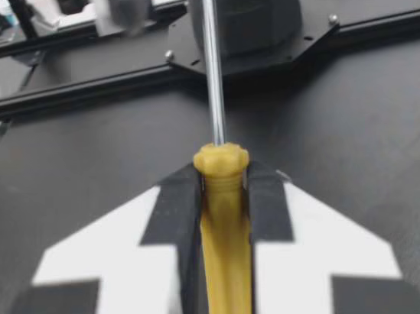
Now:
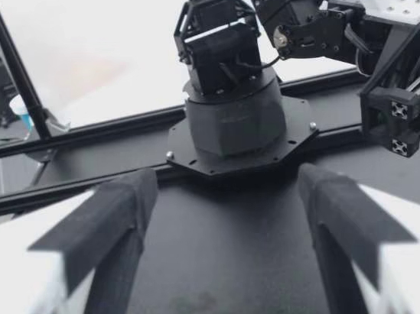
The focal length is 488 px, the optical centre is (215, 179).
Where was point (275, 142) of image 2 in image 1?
[288, 38]
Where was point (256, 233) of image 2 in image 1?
[266, 141]
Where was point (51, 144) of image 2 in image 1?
[39, 46]
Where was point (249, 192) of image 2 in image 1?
[259, 96]
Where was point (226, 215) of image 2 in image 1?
[233, 122]
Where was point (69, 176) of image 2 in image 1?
[59, 79]
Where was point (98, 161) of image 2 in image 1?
[90, 63]
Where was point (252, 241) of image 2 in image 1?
[261, 149]
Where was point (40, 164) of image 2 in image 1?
[28, 68]
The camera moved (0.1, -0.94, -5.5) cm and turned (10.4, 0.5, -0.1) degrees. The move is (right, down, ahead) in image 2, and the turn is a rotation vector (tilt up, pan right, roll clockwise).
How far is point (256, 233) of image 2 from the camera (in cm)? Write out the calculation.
Match in image 1: (266, 141)
Lens distortion: small
Corrected for the turn = (266, 141) rotated by (-10.4, -0.5, 0.1) degrees = (262, 230)
Disparity in x = 262 - 256 = 6 px, too small to triangulate
Depth ≈ 52.1 cm
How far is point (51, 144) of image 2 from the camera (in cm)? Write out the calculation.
Match in image 1: (39, 46)
Lens distortion: small
Corrected for the turn = (39, 46) rotated by (-10.4, -0.5, 0.1) degrees = (40, 137)
Disparity in x = 40 - 51 = -11 px
Pixels from centre = 40 - 215 = -175 px
Depth = (focal length * move right - pixels from centre * move ahead) / disparity = (488 * 0.1 - (-175) * (-5.5)) / (-11) = (48.8 - 962.5) / (-11) = -913.7 / (-11) = 83.1 cm
